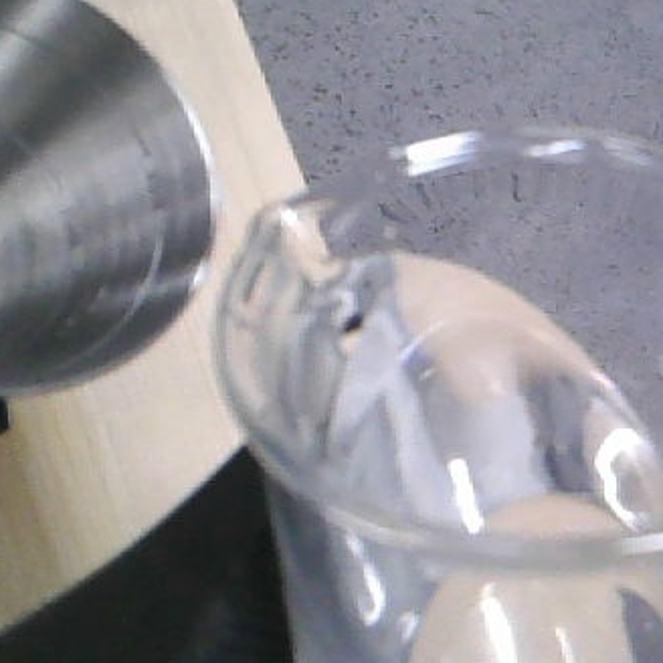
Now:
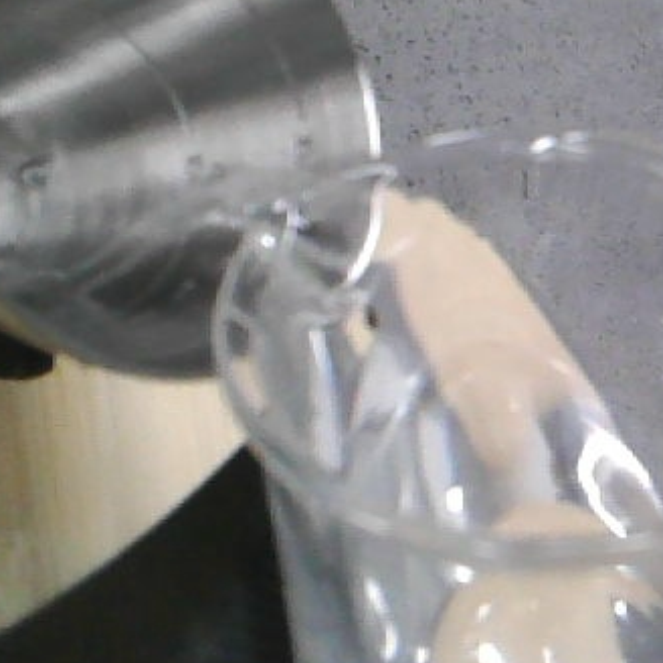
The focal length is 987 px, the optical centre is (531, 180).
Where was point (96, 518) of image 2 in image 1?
hidden
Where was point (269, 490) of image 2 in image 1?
on the gripper
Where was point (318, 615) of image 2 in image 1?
on the gripper
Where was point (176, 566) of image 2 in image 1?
on the gripper
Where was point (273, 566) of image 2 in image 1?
on the gripper
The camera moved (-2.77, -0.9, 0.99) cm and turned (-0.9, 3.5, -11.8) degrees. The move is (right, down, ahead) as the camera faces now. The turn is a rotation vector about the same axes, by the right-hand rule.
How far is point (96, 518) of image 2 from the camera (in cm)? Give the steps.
Match in image 1: hidden, so can't triangulate
Estimated depth ~ 19.1 cm
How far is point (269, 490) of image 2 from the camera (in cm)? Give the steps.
Match in image 1: it moves with the camera, so can't triangulate
Estimated depth ~ 8.7 cm
